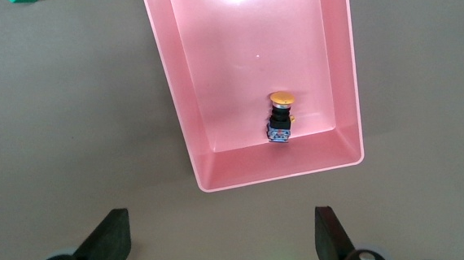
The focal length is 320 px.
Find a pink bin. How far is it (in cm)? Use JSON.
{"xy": [250, 11], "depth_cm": 47.8}
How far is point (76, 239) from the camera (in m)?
0.612
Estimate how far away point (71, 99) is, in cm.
52.0
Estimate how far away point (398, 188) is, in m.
0.584
